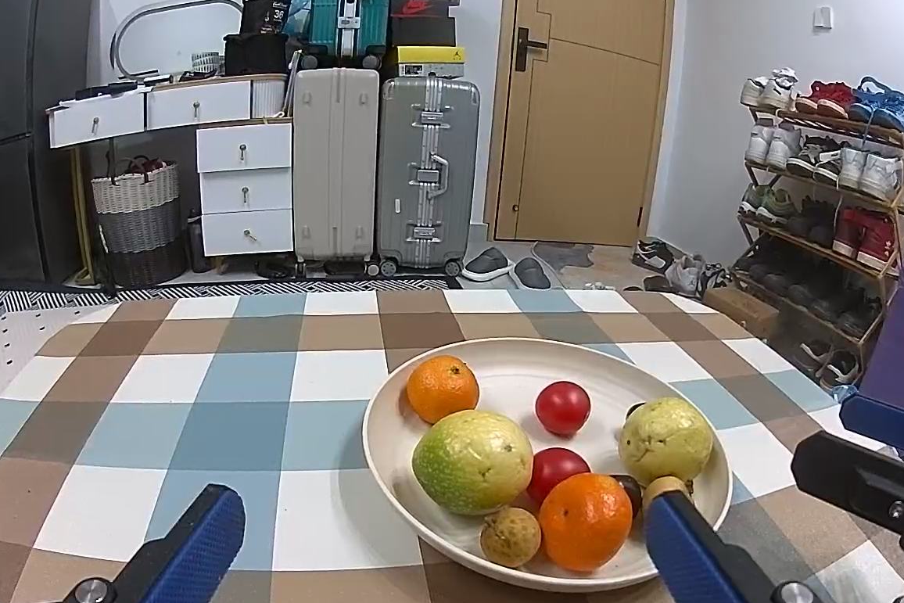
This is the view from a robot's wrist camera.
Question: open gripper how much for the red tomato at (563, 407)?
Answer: 1.2 inches

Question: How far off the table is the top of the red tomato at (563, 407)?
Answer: Its top is 1.3 inches up.

